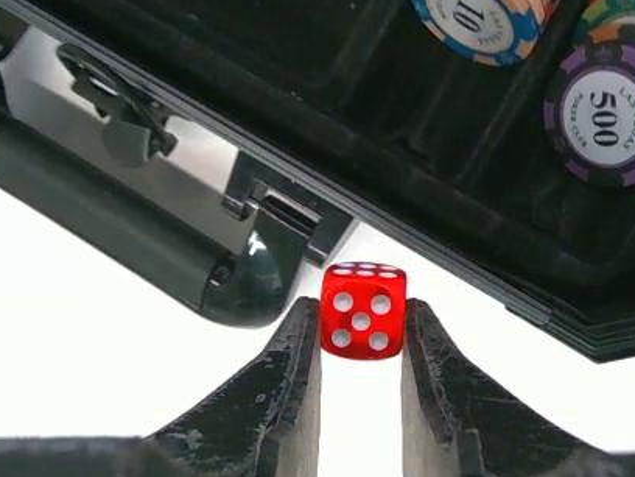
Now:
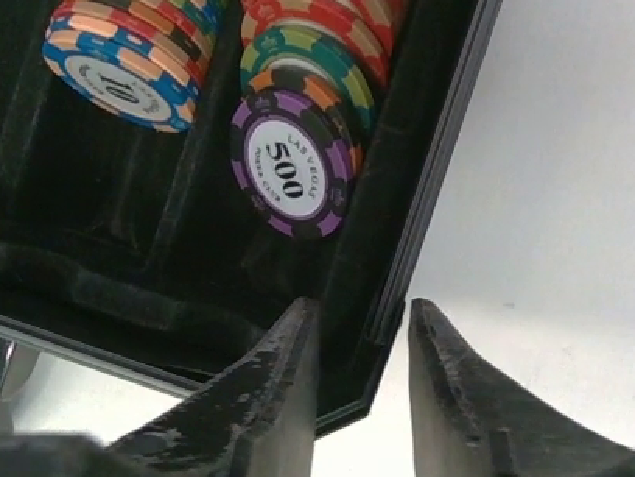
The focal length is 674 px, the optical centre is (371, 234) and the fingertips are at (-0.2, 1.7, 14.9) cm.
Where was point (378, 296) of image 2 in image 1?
out of view
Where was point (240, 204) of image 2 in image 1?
[540, 143]
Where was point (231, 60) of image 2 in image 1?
[576, 9]
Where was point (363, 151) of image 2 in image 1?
out of view
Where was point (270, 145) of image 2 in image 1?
[595, 93]
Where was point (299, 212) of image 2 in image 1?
[604, 160]
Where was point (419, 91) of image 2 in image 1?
out of view
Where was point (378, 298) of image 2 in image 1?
out of view
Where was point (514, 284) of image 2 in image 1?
out of view
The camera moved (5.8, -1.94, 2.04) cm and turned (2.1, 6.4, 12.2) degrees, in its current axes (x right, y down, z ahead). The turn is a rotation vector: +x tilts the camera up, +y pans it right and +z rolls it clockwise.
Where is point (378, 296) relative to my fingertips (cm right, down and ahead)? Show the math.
Same point in image 1: out of view, so can't triangulate
Depth ≈ 14.9 cm
Right of the camera = (x − centre x) × depth ÷ focal length = (378 − 371) × 14.9 ÷ 674 = 0.2 cm
Down from the camera = (y − centre y) × depth ÷ focal length = (296 − 234) × 14.9 ÷ 674 = 1.4 cm
From the fingertips = (right, down, depth) − fingertips = (0.2, 1.4, 14.9) − (-0.2, 1.7, 14.9) = (0.4, -0.3, 0.0) cm
Between the fingers? yes
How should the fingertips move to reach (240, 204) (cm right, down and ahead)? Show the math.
Same point in image 1: (540, 143)
Lens distortion: small
Without the rotation = (540, 143) rotated by (-2.1, -6.4, -12.2) degrees = (442, 145)
Parallax in x = 442 − 240 = 202 px
Pixels from centre = 442 − 371 = 71 px
Depth = (focal length × move right − pixels from centre × move ahead) ÷ parallax = (674 × 5.8 − 71 × 2.04) ÷ 202 = (3909.2 − 144.84) ÷ 202 = 3764.36 ÷ 202 = 18.6 cm
Right of the camera = (x − centre x) × depth ÷ focal length = (240 − 371) × 18.6 ÷ 674 = -3.6 cm
Down from the camera = (y − centre y) × depth ÷ focal length = (204 − 234) × 18.6 ÷ 674 = -0.8 cm
From the fingertips = (right, down, depth) − fingertips = (-3.6, -0.8, 18.6) − (-0.2, 1.7, 14.9) = (-3.4, -2.5, 3.7) cm
Between the fingers? no
